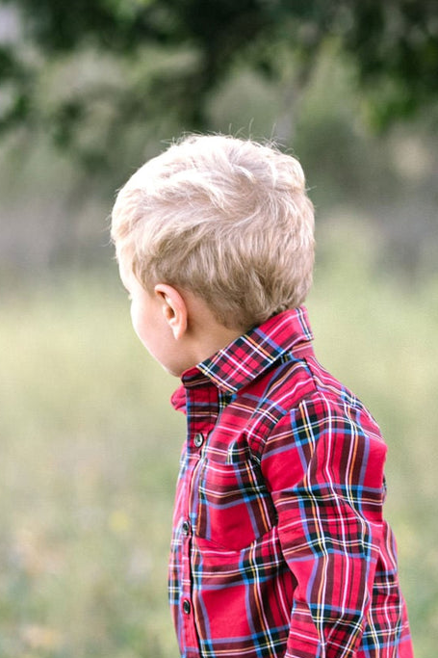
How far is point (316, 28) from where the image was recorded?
32.1ft

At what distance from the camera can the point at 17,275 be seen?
42.0 m

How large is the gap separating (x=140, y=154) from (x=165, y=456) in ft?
10.3

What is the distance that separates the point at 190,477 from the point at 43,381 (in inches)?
582

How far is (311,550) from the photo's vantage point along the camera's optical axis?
4.00 meters

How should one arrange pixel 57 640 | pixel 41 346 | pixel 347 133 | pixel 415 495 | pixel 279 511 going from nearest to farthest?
1. pixel 279 511
2. pixel 57 640
3. pixel 415 495
4. pixel 41 346
5. pixel 347 133

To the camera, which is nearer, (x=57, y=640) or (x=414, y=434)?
(x=57, y=640)

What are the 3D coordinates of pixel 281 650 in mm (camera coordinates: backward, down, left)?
(-4142, 452, -88)

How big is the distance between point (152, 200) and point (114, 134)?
8284 mm

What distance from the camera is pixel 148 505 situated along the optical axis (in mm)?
13549

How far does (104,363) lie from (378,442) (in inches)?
625

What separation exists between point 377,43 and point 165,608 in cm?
273

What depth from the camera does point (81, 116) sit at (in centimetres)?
1170

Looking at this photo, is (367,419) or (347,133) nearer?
(367,419)

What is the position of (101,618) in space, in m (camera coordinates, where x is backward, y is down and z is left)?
(-11.07, 1.09, 0.44)

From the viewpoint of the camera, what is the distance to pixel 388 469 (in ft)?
50.1

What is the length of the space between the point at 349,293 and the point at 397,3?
15827mm

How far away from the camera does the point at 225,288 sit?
13.7 ft

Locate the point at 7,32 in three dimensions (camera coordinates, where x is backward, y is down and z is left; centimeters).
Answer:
(-1179, -117, 84)

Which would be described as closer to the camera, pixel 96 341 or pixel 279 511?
pixel 279 511

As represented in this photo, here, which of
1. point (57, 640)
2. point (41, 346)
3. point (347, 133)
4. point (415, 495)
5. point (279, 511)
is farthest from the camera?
point (347, 133)

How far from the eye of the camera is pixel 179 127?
1256 cm

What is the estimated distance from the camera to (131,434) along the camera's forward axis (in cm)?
1682
